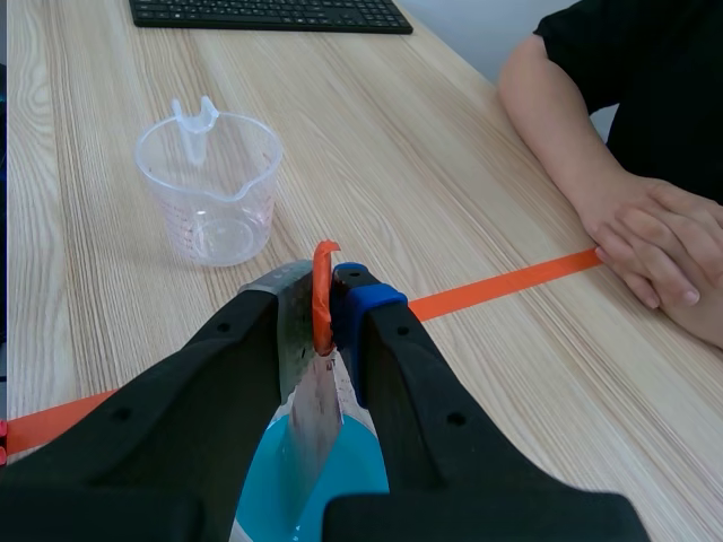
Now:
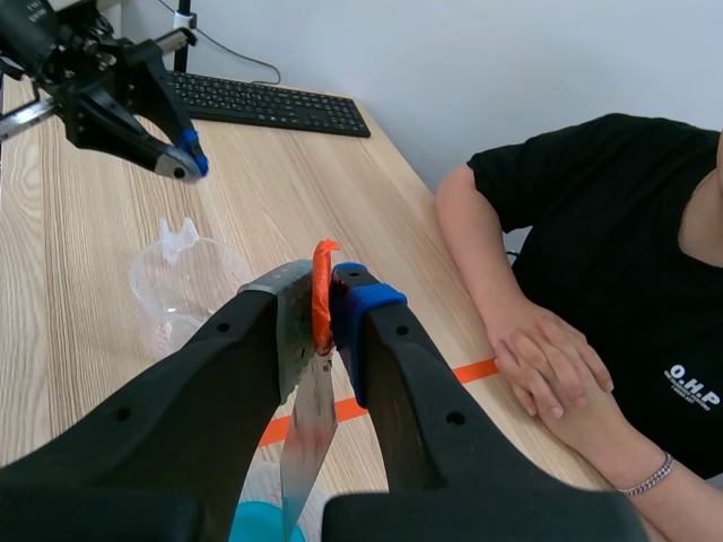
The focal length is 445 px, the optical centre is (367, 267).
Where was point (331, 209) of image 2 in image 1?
[377, 105]
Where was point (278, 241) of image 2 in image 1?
[319, 139]
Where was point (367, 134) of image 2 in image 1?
[409, 30]
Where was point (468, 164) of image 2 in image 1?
[535, 33]
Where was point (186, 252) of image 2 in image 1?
[208, 136]
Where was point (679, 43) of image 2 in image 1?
out of view
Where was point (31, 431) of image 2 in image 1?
[50, 347]
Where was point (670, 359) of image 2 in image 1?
out of view
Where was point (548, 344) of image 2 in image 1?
[671, 214]
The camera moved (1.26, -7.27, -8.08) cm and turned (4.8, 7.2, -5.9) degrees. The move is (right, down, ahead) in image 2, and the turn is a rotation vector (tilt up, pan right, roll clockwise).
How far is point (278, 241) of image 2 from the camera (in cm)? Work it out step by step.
In image 1: (319, 139)
Lens distortion: small
Corrected for the turn = (319, 139) rotated by (-4.8, -7.2, 5.9) degrees = (275, 169)
Parallax in y = 169 - 241 = -72 px
Pixels from centre = 169 - 267 = -98 px
Depth = (focal length * move down - pixels from centre * move ahead) / parallax = (445 * (-7.27) - (-98) * (-8.08)) / (-72) = (-3235.15 - 791.84) / (-72) = -4026.99 / (-72) = 55.9 cm
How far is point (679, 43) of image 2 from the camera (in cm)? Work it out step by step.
In image 1: out of view, so can't triangulate
Depth by eye ≈ 70.2 cm
